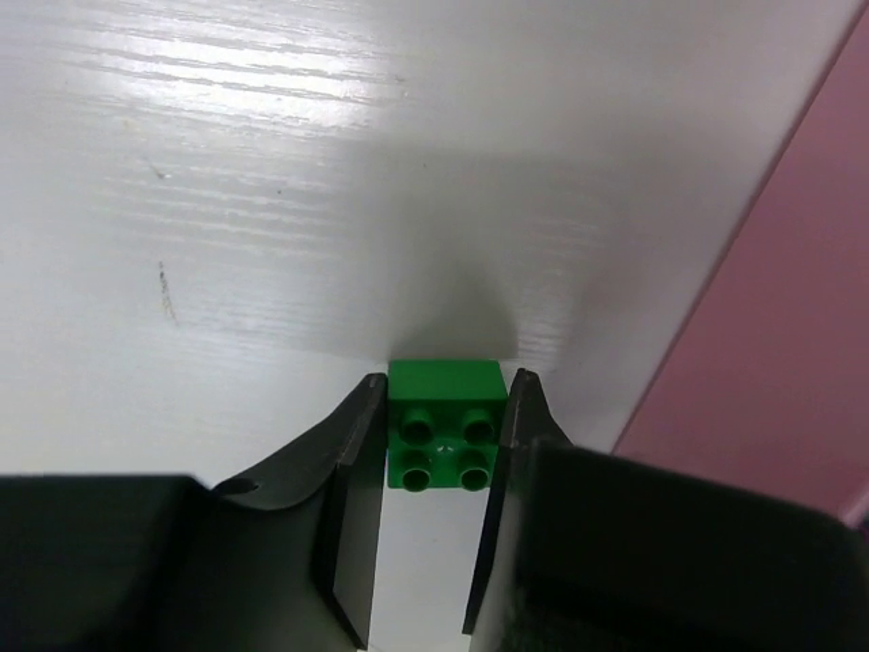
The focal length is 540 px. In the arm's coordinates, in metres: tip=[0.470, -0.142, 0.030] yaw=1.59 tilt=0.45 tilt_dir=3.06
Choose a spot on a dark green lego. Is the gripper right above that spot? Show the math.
Dark green lego: pixel (448, 404)
Where the gripper would land: (412, 390)
Offset right in the image ≈ 0.009 m
Offset up in the image ≈ 0.004 m
Image right, in the arm's axes = (cos(yaw), sin(yaw)) = (cos(1.59), sin(1.59)) = (-0.019, 1.000)
Image up, in the arm's axes = (-sin(yaw), cos(yaw)) = (-1.000, -0.019)
Move = offset right × image right + offset up × image up = 0.009 × (-0.019, 1.000) + 0.004 × (-1.000, -0.019) = (-0.004, 0.009) m
New position = tip + move = (0.470, -0.142) + (-0.004, 0.009) = (0.466, -0.133) m
Length of the move = √((-0.004)² + 0.009²) = 0.010 m
Lined up (within 0.02 m)? 0.010 < 0.02, so yes
